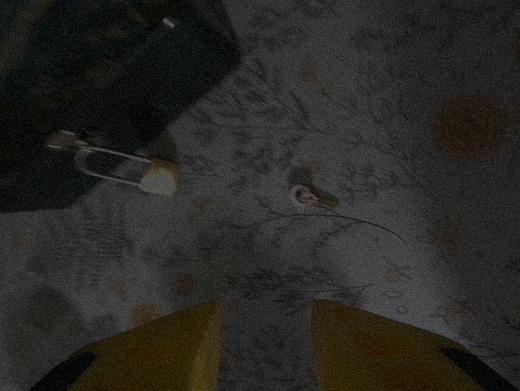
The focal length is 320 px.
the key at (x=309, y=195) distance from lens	9 in
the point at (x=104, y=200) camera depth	12 in
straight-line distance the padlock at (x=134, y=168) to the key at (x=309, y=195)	6 in
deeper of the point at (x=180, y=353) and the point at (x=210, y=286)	the point at (x=210, y=286)
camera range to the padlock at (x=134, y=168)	11 in
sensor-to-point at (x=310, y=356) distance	9 in
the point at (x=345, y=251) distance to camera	9 in
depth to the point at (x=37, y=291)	13 in
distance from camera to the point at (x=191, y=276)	10 in
